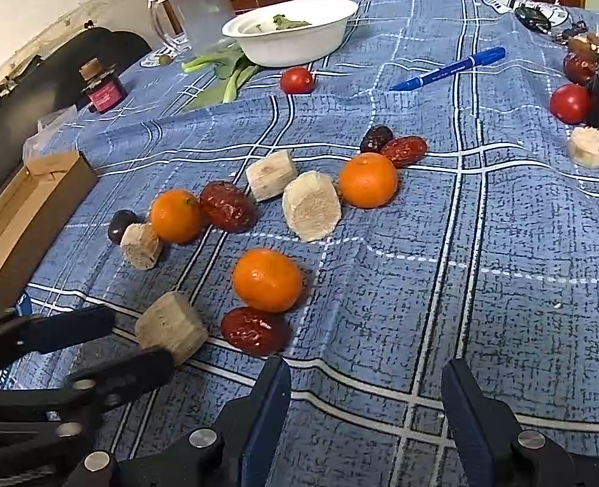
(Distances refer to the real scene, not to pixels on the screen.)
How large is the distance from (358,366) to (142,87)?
0.560 metres

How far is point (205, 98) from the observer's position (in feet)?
1.288

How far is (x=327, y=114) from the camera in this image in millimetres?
296

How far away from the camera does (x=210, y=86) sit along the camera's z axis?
42.5 centimetres

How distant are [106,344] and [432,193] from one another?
0.735 ft

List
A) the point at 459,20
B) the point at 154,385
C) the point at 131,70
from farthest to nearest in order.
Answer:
the point at 131,70
the point at 459,20
the point at 154,385

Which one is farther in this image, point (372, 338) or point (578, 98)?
point (578, 98)

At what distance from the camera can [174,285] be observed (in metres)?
0.224

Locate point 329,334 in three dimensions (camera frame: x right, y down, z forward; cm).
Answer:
(1.3, 4.2, 16.8)

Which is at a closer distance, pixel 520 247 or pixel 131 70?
pixel 520 247

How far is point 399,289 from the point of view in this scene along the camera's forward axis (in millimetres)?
175

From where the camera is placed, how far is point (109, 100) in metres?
0.521

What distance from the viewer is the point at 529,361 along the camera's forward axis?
0.129 meters

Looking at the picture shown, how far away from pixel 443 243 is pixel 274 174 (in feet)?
0.365

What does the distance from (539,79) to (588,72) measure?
4.7 centimetres

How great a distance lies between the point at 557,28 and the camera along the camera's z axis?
12.23 inches

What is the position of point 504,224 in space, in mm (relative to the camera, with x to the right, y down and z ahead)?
(109, -12, 178)

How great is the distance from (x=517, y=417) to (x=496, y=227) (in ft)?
0.333

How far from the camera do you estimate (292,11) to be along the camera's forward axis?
41.0cm

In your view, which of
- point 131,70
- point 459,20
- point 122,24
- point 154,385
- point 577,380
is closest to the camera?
point 577,380

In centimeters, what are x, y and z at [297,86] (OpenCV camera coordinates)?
(-0.6, -14.4, 32.1)

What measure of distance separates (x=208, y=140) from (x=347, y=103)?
0.427ft

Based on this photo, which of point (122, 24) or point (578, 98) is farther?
point (122, 24)
